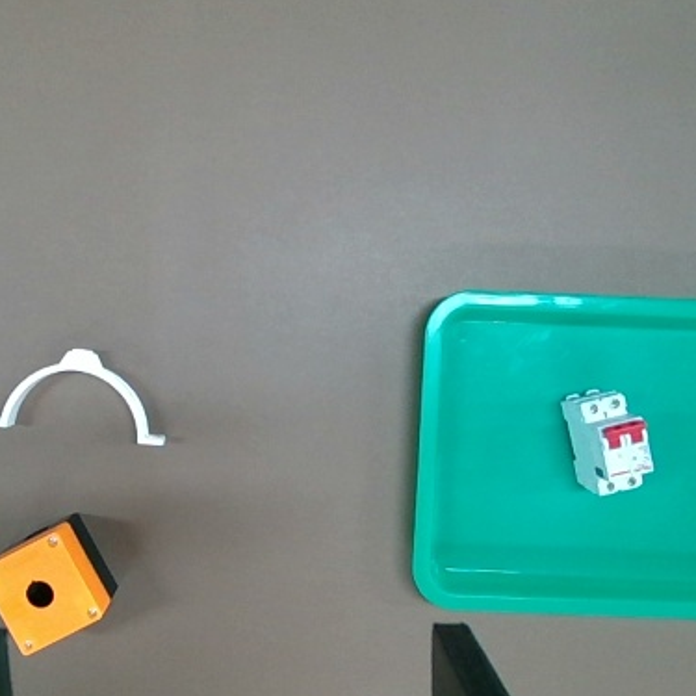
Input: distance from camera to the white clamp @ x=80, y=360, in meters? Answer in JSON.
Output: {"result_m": 0.595}
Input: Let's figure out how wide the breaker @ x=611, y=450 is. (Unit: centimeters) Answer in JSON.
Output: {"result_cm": 6.0}
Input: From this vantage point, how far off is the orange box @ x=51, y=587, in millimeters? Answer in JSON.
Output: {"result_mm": 558}
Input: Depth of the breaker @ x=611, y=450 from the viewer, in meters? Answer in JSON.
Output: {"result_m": 0.540}
